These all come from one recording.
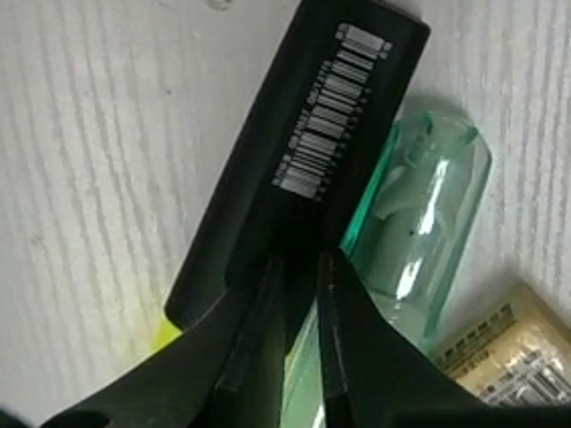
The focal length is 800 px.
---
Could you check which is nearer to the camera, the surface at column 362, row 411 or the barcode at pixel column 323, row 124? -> surface at column 362, row 411
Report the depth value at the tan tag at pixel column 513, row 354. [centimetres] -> 15.9
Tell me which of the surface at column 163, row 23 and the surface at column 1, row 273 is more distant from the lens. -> surface at column 1, row 273
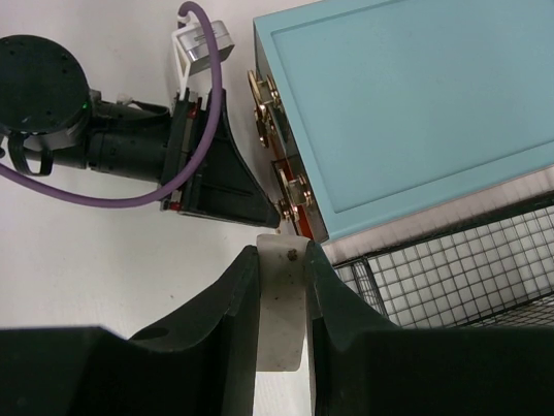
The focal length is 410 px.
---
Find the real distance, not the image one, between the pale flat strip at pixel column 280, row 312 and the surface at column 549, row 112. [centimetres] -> 25.4
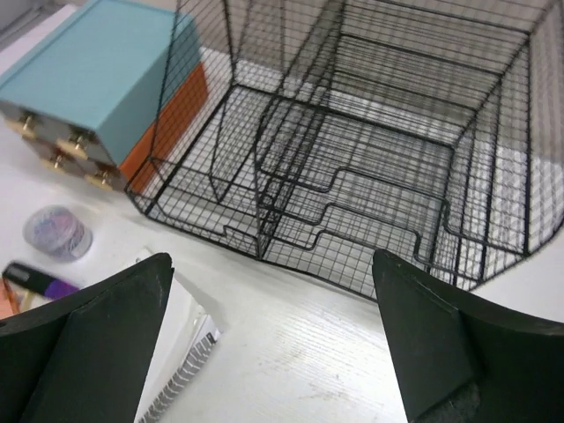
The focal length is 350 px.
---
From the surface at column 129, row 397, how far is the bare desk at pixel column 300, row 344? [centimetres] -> 33.2
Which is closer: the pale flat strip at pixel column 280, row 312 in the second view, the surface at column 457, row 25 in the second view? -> pale flat strip at pixel column 280, row 312 in the second view
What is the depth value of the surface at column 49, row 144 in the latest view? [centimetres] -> 45.9
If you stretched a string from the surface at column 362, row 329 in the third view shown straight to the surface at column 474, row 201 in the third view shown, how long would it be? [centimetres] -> 26.1
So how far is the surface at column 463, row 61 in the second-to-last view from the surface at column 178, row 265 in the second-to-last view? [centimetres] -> 30.1
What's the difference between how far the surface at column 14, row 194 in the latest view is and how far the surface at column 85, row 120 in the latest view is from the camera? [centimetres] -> 12.1
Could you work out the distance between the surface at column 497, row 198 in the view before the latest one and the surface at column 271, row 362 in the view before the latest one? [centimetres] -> 35.9
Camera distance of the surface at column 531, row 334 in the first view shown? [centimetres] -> 15.7
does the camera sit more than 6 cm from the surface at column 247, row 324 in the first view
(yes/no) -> yes
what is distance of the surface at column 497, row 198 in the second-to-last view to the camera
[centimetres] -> 41.5
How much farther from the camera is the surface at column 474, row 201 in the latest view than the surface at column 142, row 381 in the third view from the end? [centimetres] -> 42.4
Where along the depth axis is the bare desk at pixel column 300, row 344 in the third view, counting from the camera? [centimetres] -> 41.8
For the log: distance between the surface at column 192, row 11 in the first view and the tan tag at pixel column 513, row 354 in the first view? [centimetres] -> 9.2
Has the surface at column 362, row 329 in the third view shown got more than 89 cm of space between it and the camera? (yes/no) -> no
